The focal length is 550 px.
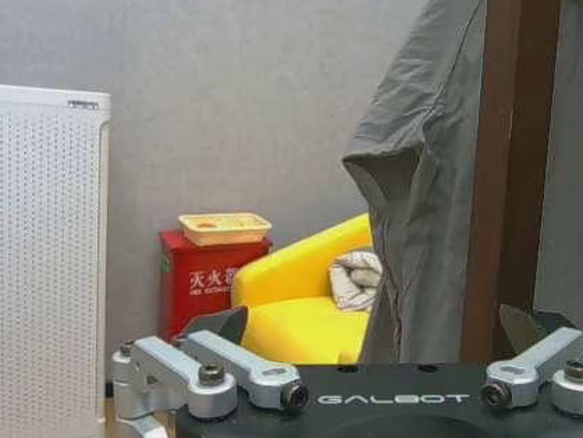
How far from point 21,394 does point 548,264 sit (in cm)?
142.0

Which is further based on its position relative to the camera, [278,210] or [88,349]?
[278,210]

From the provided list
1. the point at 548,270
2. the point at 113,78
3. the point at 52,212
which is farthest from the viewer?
the point at 113,78

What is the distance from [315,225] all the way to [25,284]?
1098mm

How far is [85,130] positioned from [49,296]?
0.43m

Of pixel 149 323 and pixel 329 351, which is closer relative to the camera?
pixel 329 351

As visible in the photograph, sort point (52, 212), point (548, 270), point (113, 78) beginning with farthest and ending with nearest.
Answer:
point (113, 78) → point (52, 212) → point (548, 270)

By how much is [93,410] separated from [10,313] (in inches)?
13.63

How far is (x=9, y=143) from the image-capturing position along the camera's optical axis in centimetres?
133.9

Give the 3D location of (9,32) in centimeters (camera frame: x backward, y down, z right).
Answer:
(-167.1, -55.2, -82.8)

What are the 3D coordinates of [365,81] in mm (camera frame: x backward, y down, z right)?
(-2227, -571, 306)

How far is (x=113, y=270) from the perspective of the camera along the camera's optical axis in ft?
6.28

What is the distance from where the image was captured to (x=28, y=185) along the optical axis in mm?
1379

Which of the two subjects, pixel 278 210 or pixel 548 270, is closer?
pixel 548 270

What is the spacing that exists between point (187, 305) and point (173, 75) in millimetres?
778

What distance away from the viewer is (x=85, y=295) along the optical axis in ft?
4.90

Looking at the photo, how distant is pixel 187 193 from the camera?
199.9cm

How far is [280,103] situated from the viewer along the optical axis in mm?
2083

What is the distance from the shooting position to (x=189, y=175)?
6.531 ft

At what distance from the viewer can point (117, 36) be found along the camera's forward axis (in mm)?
1799

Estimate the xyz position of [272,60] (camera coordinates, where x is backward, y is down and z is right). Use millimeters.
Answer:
(-2038, -594, -70)

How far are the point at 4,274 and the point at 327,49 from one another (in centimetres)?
136.3

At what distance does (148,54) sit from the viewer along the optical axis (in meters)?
1.85
